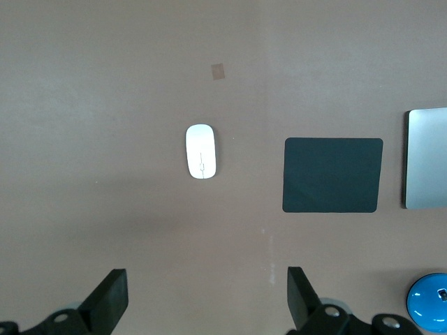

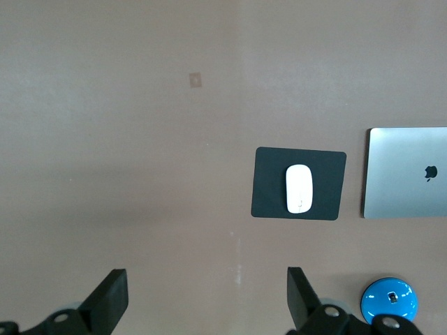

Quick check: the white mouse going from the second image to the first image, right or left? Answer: left
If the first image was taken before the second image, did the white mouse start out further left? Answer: yes
